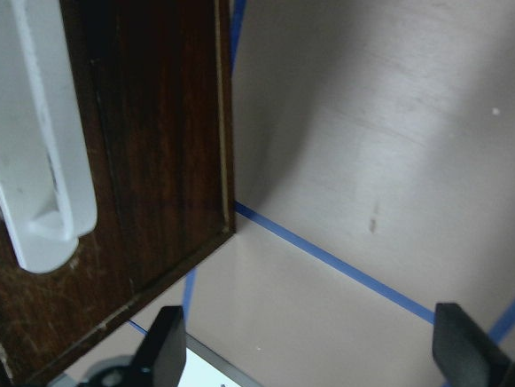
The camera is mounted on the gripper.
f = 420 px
| sideways offset of the handle seen at (37, 160) from fingertips | 0.112 meters to the left |
| tool tip to the handle seen at (37, 160) along axis | 0.022 meters |
